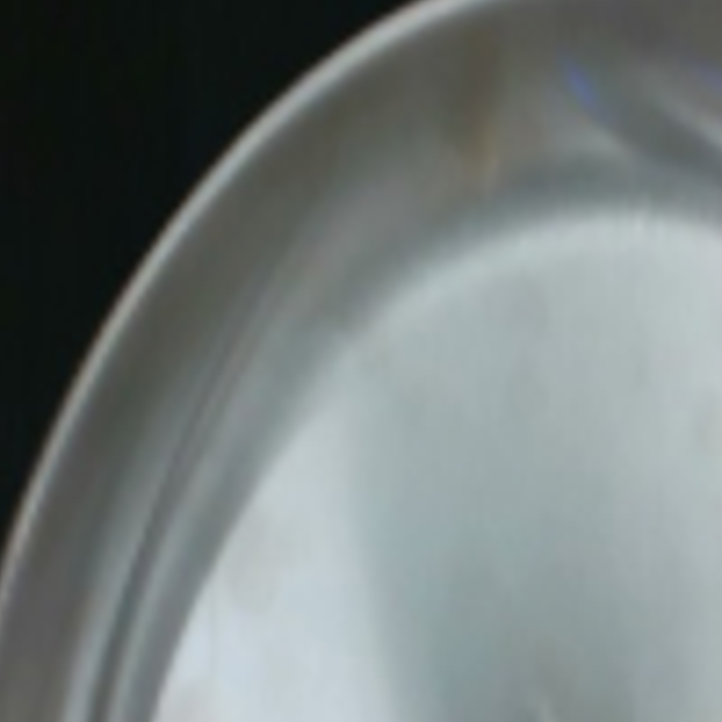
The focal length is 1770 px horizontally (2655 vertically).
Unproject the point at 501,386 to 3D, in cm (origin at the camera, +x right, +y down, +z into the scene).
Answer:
(1.8, 0.2, 22.3)

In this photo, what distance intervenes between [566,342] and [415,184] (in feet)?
0.08

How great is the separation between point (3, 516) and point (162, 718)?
2.6 cm

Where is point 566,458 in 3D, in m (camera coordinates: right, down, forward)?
(0.026, 0.008, 0.222)

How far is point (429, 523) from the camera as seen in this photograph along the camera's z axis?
222mm

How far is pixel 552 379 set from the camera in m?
0.22

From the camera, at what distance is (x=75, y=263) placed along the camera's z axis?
0.751 feet

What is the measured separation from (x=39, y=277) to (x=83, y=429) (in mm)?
15

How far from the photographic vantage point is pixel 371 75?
0.23 metres

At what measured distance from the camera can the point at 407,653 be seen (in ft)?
0.72

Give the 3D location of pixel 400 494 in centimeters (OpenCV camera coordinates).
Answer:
(0.5, 1.1, 22.2)

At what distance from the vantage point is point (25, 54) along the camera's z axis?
0.764 ft

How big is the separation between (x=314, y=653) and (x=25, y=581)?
36 millimetres

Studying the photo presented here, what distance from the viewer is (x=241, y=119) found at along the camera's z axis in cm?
23.0

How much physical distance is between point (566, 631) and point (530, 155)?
1.60 inches

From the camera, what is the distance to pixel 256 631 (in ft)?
0.72

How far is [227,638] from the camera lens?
22.1cm
